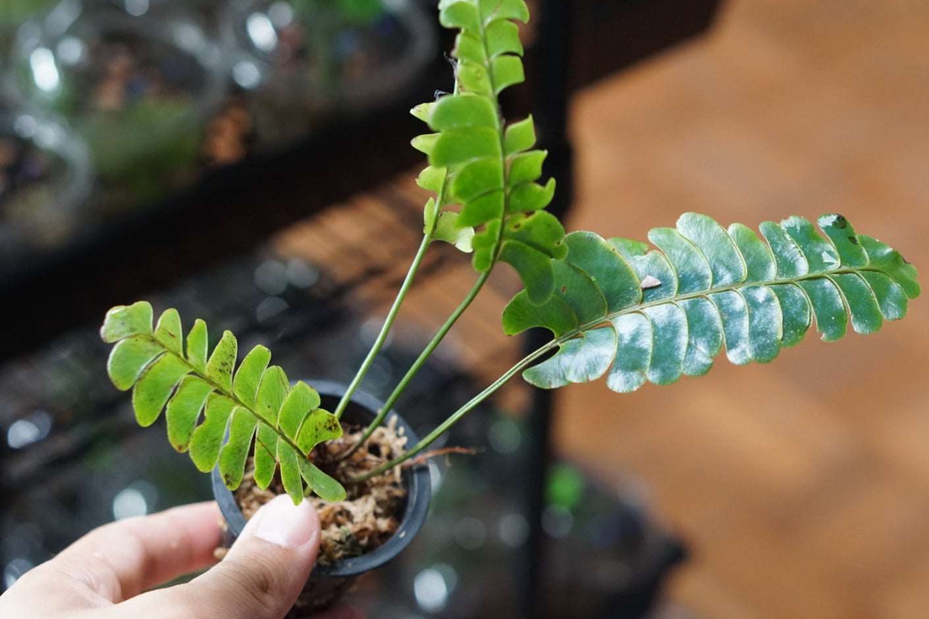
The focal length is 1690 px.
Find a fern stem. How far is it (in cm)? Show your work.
Position in the image: (457, 415)
Endpoints: (354, 481), (554, 341)
Apparent size = √((554 - 354)² + (481 - 341)²) = 244 px
Real size ≈ 5.5 cm
Depth = focal length × real size / apparent size = 1690 × 5.5 / 244 = 38.1 cm
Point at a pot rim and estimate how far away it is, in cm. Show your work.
Position in the image: (409, 477)
Endpoints: (211, 488), (430, 495)
Apparent size = √((430 - 211)² + (495 - 488)²) = 219 px
Real size ≈ 5.3 cm
Depth = focal length × real size / apparent size = 1690 × 5.3 / 219 = 40.9 cm
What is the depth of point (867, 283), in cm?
37.2
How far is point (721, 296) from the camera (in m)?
0.375
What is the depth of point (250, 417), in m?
0.371
